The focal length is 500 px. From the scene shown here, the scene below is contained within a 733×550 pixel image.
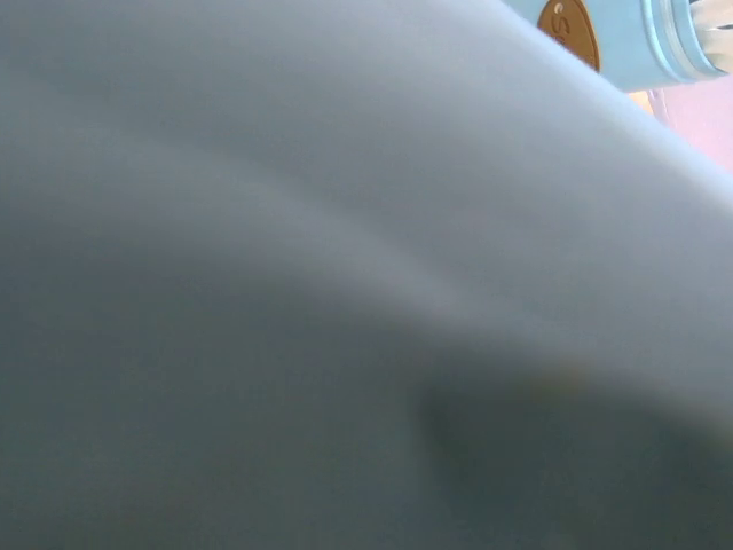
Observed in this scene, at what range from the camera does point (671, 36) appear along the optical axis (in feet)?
0.834

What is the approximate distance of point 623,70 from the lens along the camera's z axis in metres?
0.287

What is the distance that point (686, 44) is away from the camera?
0.827 ft

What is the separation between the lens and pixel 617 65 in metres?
0.287

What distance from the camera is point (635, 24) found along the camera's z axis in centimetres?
26.3

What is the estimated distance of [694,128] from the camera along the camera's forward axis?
1.674ft

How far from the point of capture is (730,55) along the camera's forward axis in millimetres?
247

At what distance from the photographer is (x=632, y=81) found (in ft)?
0.967

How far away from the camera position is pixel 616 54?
0.923 ft
